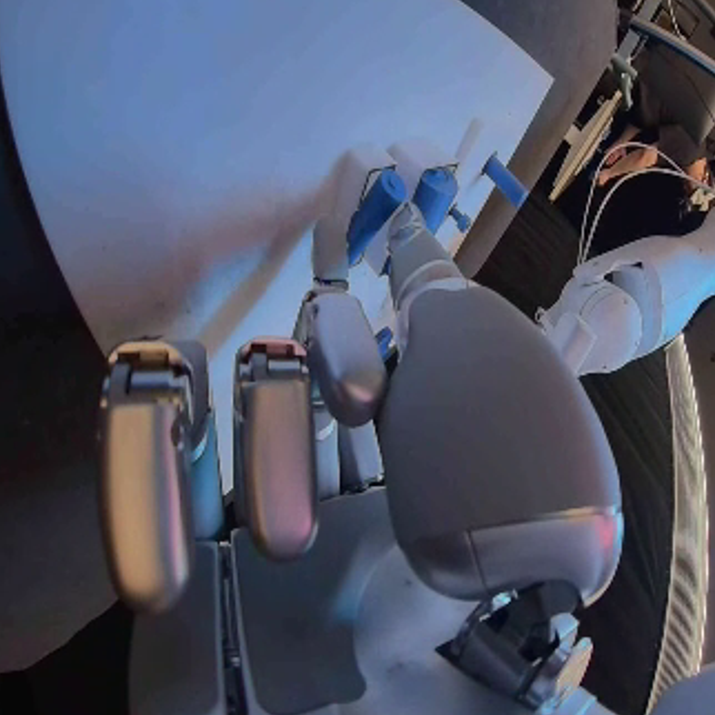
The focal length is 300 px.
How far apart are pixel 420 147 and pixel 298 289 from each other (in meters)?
0.092

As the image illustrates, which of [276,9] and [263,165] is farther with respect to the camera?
[263,165]

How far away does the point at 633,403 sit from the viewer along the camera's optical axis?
4.737ft

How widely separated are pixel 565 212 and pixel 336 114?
8.053 ft

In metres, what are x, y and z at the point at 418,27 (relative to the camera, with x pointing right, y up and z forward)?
(0.023, 0.105, 0.087)

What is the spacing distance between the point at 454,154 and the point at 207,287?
6.73 inches

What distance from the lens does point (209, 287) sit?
0.367 ft

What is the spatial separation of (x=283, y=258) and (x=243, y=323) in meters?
0.035

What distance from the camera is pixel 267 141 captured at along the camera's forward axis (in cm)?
8.6

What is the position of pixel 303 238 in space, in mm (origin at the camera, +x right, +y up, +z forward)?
(-26, 44, 135)

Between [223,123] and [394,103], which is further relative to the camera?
[394,103]

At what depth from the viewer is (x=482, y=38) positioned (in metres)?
0.112

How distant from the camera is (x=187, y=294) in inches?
4.12

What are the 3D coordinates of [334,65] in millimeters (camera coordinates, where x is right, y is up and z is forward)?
(-9, 78, 80)

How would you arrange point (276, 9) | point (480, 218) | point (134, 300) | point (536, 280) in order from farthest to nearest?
1. point (536, 280)
2. point (480, 218)
3. point (134, 300)
4. point (276, 9)

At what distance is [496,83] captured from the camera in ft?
0.495

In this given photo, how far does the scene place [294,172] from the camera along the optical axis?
10.3cm

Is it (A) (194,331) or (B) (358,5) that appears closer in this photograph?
(B) (358,5)

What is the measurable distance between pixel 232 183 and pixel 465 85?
13.6cm

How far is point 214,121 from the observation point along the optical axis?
0.068 meters

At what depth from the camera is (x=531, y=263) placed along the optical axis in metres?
1.510

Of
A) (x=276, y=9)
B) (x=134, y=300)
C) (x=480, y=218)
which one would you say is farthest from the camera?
(x=480, y=218)
